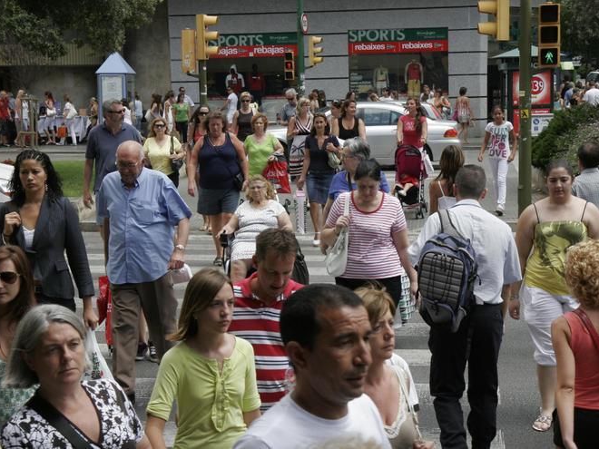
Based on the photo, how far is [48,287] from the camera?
718 centimetres

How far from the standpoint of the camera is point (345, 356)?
3139 millimetres

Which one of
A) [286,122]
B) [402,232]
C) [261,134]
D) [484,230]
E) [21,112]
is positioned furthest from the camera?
[21,112]

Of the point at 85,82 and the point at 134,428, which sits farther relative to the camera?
the point at 85,82

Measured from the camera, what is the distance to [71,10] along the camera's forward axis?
22.5 meters

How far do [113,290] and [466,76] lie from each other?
1194 inches

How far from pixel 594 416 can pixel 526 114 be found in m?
11.2

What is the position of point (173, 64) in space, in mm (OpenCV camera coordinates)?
(-4335, -5510, 38482)

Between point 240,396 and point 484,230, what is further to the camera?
point 484,230

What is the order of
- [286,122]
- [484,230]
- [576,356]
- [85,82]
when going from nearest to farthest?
[576,356], [484,230], [286,122], [85,82]

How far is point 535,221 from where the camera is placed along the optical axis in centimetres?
729

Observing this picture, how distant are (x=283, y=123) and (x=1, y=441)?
20961mm

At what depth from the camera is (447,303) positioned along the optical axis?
6.30 meters

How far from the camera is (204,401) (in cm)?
487

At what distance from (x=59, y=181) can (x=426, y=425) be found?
9.84 feet

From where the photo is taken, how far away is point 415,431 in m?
4.41

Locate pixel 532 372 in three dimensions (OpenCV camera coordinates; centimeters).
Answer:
(186, 118, 887)

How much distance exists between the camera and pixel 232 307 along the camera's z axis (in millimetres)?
5103

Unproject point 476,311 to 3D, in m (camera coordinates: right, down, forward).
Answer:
(1.04, 0.51, 6.55)

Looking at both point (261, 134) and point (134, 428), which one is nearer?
point (134, 428)

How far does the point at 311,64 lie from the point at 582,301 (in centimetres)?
2498

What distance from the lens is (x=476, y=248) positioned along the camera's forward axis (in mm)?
6616

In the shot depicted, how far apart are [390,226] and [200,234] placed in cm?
928
